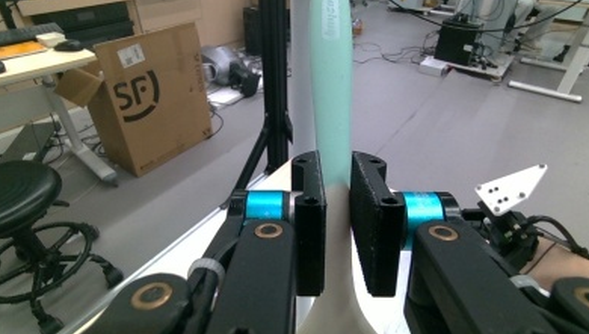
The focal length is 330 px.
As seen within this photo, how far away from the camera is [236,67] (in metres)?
2.442

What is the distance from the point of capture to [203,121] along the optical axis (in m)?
1.926

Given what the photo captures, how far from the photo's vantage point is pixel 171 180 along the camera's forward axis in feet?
5.586

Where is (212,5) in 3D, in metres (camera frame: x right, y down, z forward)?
(-0.721, -1.423, 2.866)

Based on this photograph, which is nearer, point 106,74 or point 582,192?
point 106,74

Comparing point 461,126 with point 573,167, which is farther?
point 461,126

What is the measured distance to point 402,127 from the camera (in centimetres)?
218.2

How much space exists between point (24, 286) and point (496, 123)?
2717mm

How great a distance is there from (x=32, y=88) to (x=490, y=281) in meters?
2.001

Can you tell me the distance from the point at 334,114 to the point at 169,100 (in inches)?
68.30

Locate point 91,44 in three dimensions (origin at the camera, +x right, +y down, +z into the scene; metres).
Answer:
(-1.399, -0.845, 2.261)

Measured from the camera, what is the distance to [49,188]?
983 mm

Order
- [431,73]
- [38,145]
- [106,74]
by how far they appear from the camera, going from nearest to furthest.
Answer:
[106,74]
[38,145]
[431,73]

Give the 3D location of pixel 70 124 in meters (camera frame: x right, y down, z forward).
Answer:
(-1.156, -0.219, 1.699)

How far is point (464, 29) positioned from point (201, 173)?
2.494m

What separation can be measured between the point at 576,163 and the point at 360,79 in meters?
1.654

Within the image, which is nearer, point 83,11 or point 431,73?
point 83,11

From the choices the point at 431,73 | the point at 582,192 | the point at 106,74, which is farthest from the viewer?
the point at 431,73

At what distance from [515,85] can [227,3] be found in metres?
2.663

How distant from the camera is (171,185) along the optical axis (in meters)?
1.673

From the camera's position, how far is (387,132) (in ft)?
6.994

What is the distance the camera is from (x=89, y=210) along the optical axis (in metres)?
1.509

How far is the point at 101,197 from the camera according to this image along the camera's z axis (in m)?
1.586
